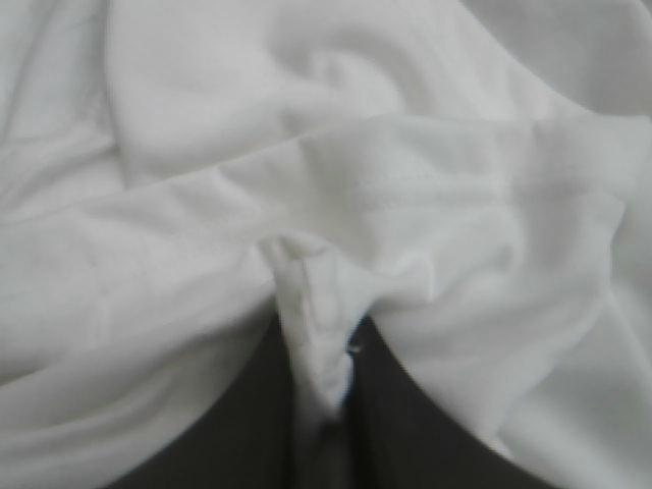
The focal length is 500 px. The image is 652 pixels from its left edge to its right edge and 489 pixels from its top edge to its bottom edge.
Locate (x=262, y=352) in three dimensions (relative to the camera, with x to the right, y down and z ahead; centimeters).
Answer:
(-1.1, 2.6, 9.7)

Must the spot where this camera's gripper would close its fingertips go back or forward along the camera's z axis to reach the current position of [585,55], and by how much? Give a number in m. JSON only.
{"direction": "forward", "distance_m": 0.035}

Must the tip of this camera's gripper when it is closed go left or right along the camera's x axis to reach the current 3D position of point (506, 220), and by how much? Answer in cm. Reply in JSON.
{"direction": "right", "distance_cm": 4.9}

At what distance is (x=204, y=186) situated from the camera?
0.422 ft

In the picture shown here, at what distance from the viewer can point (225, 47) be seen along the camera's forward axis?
143mm

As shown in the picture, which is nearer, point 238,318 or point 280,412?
point 280,412

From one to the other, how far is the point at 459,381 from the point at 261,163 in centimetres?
7.4

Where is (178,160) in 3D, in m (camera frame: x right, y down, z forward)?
(-0.037, -0.015, 0.130)

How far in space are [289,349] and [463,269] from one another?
56mm

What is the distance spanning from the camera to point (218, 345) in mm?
117

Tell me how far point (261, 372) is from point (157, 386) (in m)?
0.04

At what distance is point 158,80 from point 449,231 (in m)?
0.09

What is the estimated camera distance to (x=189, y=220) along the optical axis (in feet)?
0.42

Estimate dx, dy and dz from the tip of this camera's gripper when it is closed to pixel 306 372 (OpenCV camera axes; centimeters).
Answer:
(-0.5, -0.2, -2.3)

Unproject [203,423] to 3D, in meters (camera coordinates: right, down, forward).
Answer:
(-0.017, 0.030, 0.074)

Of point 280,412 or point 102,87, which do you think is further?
point 102,87

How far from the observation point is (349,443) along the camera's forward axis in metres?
0.10

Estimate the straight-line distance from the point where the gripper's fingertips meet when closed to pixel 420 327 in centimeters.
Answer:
2.3

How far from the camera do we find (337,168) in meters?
0.13

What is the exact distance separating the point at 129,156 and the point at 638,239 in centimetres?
13.9

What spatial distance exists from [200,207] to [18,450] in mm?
66

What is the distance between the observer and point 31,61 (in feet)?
0.45

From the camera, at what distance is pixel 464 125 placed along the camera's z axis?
0.14 meters

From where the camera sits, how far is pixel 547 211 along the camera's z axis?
5.52 inches
